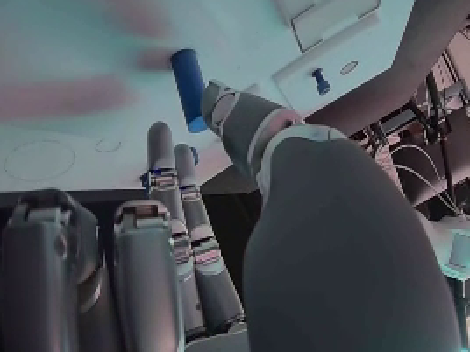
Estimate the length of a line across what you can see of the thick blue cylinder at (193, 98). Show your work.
Physical size ≈ 4.5 cm
Edge pixels: (181, 49), (201, 129)
Size in pixels = √((201 - 181)² + (129 - 49)²) = 82 px
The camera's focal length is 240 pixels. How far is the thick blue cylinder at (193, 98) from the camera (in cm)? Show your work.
Distance from the camera = focal length × physical size / size in pixels = 240 × 4.5 / 82 = 13.2 cm
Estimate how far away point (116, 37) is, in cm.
10.7
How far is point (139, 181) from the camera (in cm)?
29.2
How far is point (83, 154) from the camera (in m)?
0.18
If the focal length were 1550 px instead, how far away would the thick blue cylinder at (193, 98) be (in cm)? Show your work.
Distance from the camera = focal length × physical size / size in pixels = 1550 × 4.5 / 82 = 85.1 cm
